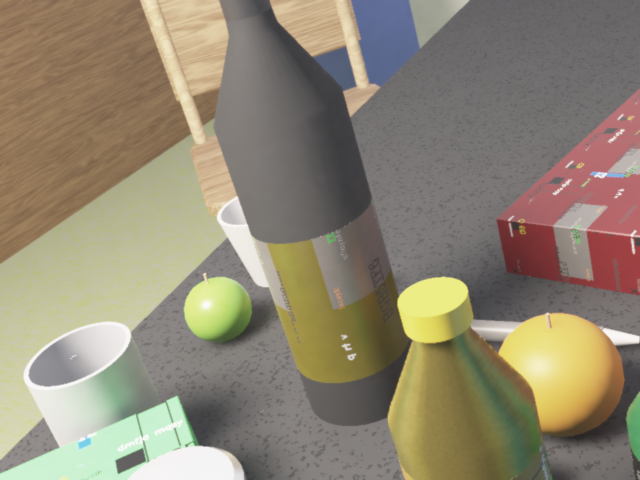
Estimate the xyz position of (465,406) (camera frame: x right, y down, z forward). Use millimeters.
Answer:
(61, 70, 352)

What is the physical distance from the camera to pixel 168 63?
68.55 inches

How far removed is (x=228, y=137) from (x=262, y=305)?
12.14 inches

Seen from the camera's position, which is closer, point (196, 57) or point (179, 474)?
point (179, 474)

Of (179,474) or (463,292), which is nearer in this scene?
(463,292)

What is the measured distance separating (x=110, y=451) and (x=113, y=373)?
0.053 meters

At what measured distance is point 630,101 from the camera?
0.852m

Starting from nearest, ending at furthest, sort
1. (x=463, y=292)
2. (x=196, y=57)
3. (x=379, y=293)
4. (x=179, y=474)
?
(x=463, y=292), (x=179, y=474), (x=379, y=293), (x=196, y=57)

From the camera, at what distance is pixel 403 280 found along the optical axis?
0.771 metres

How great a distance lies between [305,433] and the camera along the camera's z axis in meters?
0.616

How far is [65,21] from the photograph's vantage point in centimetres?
299.4

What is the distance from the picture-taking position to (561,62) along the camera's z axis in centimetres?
118.4

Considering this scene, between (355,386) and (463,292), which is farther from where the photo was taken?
(355,386)

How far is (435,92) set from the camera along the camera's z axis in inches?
47.98

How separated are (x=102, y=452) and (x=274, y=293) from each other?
0.503ft

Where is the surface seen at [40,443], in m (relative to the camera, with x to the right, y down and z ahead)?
(-0.234, 0.170, 0.699)

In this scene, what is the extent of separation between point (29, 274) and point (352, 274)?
2307 mm

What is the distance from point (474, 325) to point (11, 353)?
183.5 cm

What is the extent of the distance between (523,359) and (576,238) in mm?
183

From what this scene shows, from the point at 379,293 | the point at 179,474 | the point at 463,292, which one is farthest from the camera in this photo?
the point at 379,293

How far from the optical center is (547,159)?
3.004 feet

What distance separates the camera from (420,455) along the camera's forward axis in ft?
1.184

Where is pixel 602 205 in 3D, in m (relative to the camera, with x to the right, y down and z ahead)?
(0.230, -0.028, 0.680)
